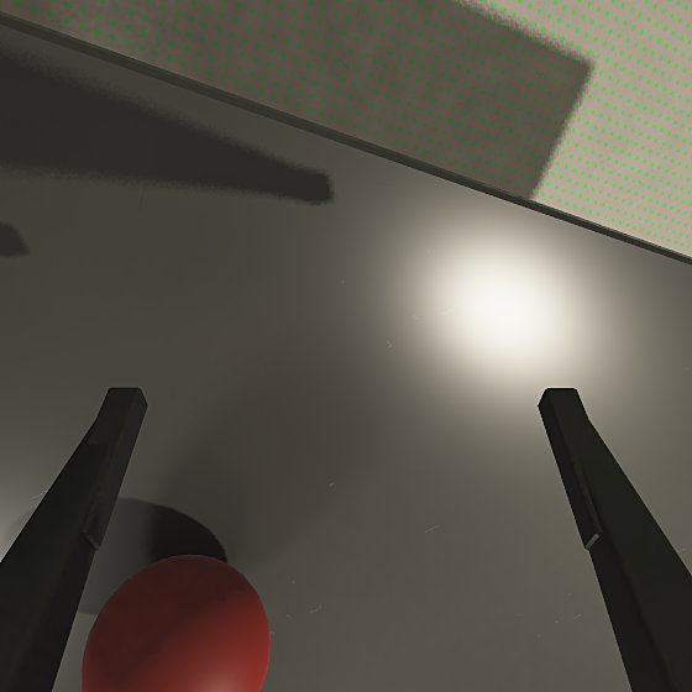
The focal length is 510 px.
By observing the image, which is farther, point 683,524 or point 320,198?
point 683,524

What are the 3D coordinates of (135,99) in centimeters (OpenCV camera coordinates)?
(-5.6, -6.5, 13.6)

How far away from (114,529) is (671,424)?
0.823 feet

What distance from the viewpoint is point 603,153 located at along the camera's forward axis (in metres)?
0.956

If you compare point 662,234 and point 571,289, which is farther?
point 662,234

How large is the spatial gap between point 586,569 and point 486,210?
0.722 feet

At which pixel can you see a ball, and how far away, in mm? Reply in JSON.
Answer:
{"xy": [179, 632], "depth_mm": 168}

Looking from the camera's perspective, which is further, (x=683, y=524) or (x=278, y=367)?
(x=683, y=524)

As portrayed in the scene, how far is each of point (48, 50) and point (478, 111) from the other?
0.866m

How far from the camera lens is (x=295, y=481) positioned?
21.0cm

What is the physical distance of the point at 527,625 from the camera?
299mm

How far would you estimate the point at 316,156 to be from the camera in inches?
6.00

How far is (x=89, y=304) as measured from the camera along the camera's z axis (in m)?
0.159

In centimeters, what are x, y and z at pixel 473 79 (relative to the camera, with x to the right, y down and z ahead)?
(21.1, -44.0, 84.7)

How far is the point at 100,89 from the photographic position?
0.438 ft

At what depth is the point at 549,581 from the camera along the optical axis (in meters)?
0.282

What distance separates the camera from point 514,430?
0.223m

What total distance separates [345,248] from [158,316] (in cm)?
6.4
